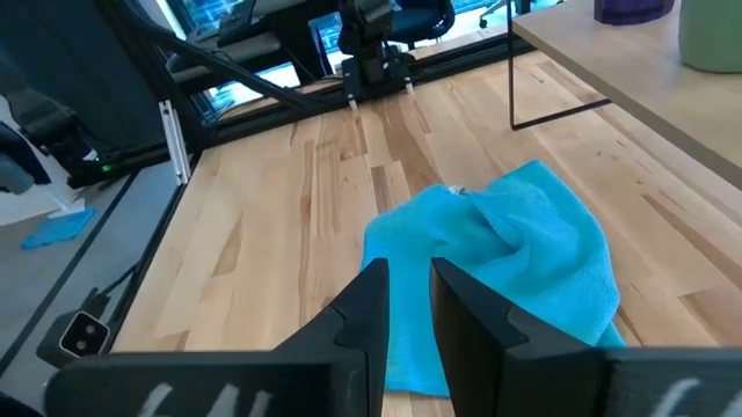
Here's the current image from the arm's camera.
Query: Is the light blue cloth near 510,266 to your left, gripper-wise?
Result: Nope.
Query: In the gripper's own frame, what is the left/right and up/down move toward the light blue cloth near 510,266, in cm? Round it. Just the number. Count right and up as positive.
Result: [10, -10]
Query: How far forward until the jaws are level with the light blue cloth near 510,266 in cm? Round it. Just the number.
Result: 18
